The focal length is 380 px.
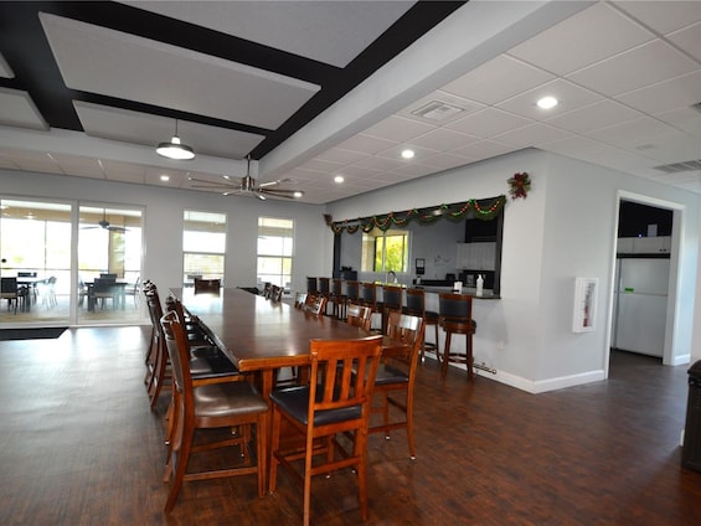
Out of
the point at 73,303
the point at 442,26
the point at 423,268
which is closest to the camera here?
the point at 442,26

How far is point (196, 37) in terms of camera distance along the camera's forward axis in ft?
9.37

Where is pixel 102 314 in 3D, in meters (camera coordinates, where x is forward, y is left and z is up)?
(7.26, 4.64, -0.96)

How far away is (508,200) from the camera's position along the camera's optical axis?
463 cm

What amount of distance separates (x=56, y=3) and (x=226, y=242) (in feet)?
19.0

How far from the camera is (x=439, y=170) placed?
542 centimetres

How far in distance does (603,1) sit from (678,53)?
808mm

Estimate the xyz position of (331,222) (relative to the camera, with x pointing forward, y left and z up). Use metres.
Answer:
(8.72, 0.42, 0.92)

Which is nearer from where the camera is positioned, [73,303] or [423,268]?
[73,303]

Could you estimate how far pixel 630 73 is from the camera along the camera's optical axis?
2509 mm

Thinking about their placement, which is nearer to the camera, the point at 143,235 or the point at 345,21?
the point at 345,21

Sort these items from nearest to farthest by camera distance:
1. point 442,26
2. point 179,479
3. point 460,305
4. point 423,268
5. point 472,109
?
point 179,479, point 442,26, point 472,109, point 460,305, point 423,268

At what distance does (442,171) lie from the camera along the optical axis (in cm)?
559

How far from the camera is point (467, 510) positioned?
2.12 meters

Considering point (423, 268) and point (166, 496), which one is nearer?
point (166, 496)

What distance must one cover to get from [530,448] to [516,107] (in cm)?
270

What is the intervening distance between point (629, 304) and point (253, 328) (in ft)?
20.9

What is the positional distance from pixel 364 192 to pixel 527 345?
4.35 m

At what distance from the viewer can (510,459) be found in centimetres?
271

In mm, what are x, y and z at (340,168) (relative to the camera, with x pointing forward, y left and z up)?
(5406, 136, 1340)

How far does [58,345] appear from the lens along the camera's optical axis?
547cm

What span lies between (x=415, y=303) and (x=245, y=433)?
9.72ft

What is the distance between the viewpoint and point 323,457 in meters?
2.63
